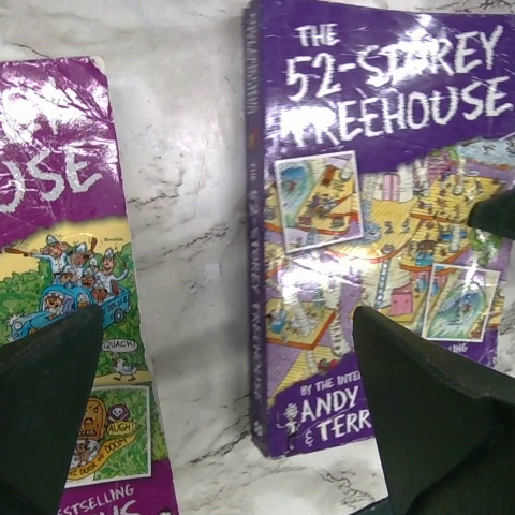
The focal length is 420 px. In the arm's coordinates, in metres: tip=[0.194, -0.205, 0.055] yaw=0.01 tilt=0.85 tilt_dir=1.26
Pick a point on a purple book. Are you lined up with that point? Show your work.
Purple book: pixel (391, 117)
Going straight down, the gripper lands at: (198, 297)
Offset right in the picture ≈ 0.079 m
Offset up in the picture ≈ 0.079 m
Picture right, in the arm's axes = (cos(yaw), sin(yaw)) = (cos(0.01), sin(0.01)) = (1.000, 0.010)
Picture up, in the arm's axes = (-sin(yaw), cos(yaw)) = (-0.010, 1.000)
Move = offset right × picture right + offset up × picture up = 0.079 × (1.000, 0.010) + 0.079 × (-0.010, 1.000) = (0.078, 0.080) m
Goal = tip + move = (0.194, -0.205) + (0.078, 0.080) = (0.272, -0.125) m
Distance to move = √(0.078² + 0.080²) = 0.112 m
Lined up (within 0.02 m)? 0.112 ≥ 0.02, so no
